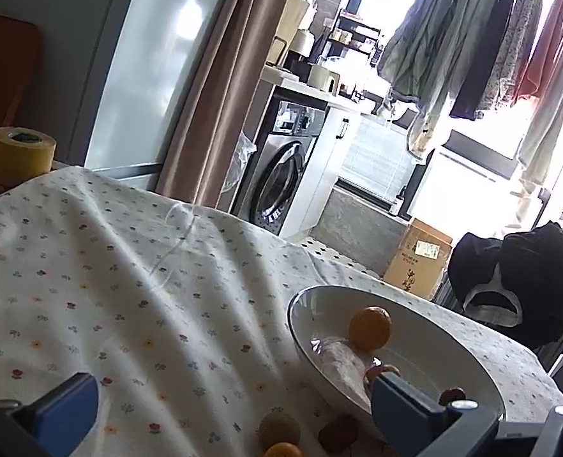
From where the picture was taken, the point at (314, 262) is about 0.581m away.
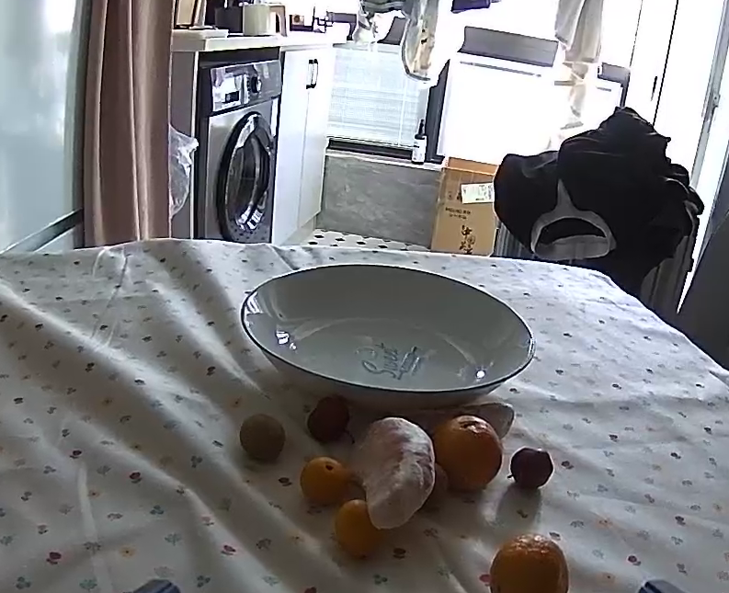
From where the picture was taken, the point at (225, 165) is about 1.930m away.
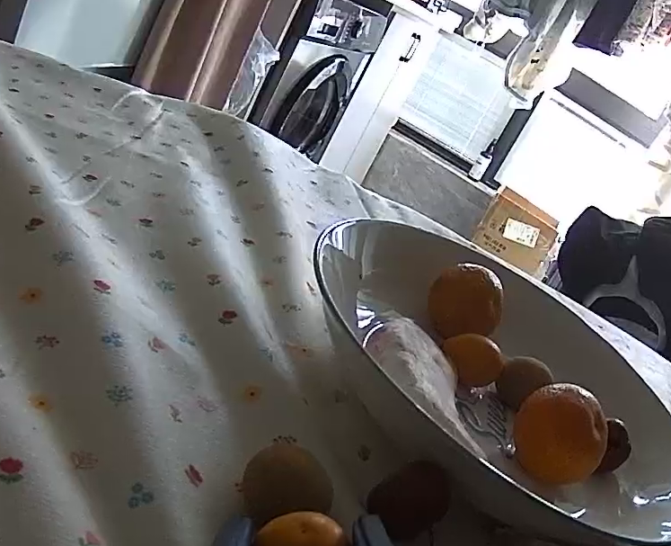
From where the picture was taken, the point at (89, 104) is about 0.412m away.
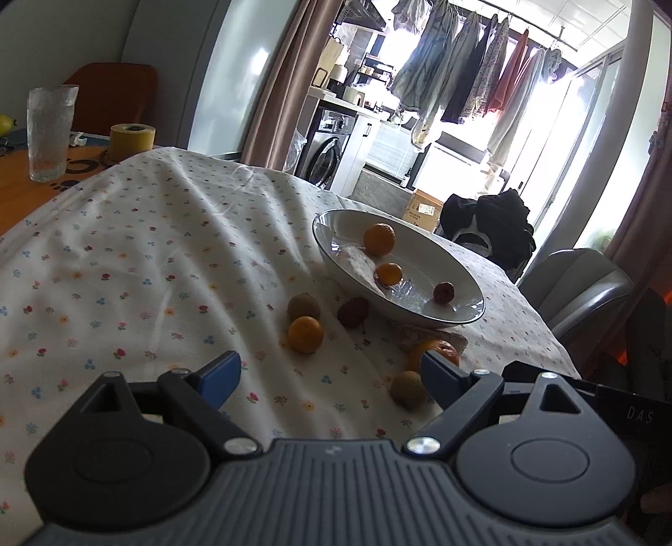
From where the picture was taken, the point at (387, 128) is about 2.570m away.
